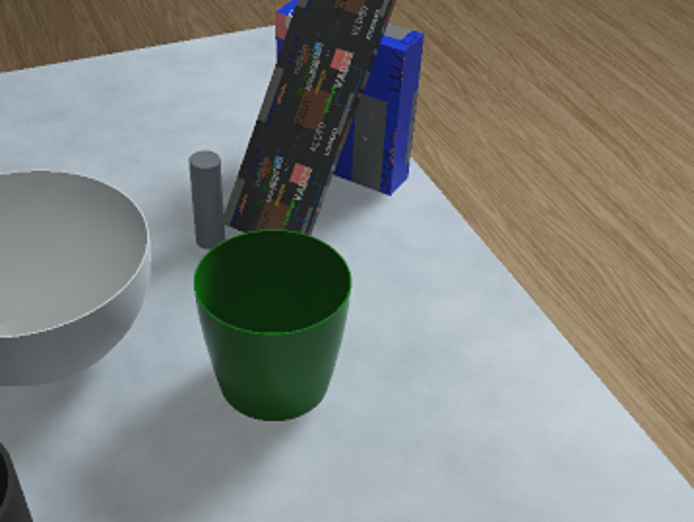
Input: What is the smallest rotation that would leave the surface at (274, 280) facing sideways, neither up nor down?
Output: 7°.
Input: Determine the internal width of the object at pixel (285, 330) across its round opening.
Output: 8.9 cm.
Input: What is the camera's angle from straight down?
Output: 50°.
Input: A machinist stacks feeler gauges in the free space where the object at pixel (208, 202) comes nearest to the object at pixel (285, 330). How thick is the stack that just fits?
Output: 9.3 cm.
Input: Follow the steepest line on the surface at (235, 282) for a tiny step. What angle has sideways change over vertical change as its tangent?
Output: 6°.
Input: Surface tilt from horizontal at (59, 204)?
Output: 78°.
